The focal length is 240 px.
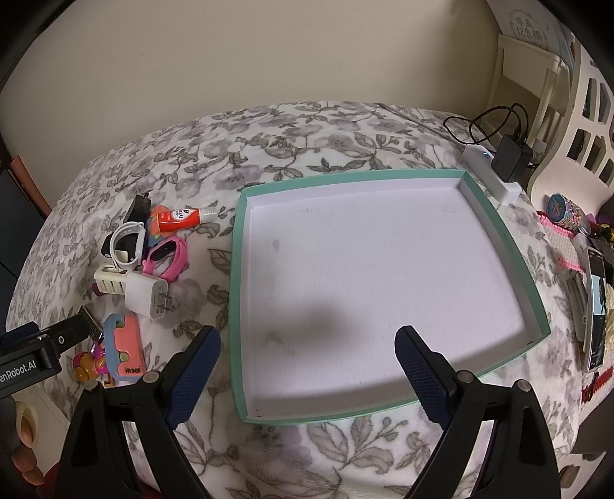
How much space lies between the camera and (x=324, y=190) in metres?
0.262

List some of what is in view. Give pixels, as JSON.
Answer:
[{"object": "plain cream wall", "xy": [268, 50]}]

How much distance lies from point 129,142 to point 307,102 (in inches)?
22.67

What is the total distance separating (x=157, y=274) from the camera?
239 millimetres

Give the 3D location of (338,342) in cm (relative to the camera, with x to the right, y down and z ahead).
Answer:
(2.7, 6.5, 18.4)

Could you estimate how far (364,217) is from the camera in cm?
24.8

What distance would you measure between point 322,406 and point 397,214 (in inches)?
8.19

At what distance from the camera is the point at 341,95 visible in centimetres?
43.3

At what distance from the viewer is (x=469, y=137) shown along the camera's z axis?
13.68 inches

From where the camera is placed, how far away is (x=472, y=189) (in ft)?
0.782

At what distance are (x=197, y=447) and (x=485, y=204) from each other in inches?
15.68

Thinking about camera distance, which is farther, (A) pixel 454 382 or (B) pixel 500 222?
(B) pixel 500 222

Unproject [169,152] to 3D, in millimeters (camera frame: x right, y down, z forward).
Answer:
(-291, -239, 402)

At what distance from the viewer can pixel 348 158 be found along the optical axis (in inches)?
12.17

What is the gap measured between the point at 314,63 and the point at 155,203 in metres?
0.437

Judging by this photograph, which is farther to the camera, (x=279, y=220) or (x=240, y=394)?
(x=279, y=220)

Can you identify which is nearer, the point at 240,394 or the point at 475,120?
the point at 240,394

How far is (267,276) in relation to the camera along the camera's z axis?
22.1cm
